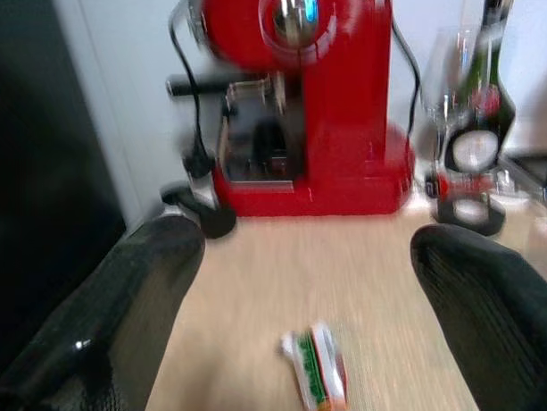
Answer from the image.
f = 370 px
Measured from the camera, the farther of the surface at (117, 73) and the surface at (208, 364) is the surface at (117, 73).
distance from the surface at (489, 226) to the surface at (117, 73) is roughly 576 millimetres
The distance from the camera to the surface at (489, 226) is 406 millimetres.
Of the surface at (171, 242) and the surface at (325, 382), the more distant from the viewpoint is the surface at (325, 382).
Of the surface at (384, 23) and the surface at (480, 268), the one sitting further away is the surface at (384, 23).
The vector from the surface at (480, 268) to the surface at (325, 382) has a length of 226 millimetres.
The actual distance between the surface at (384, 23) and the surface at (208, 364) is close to 351 millimetres.
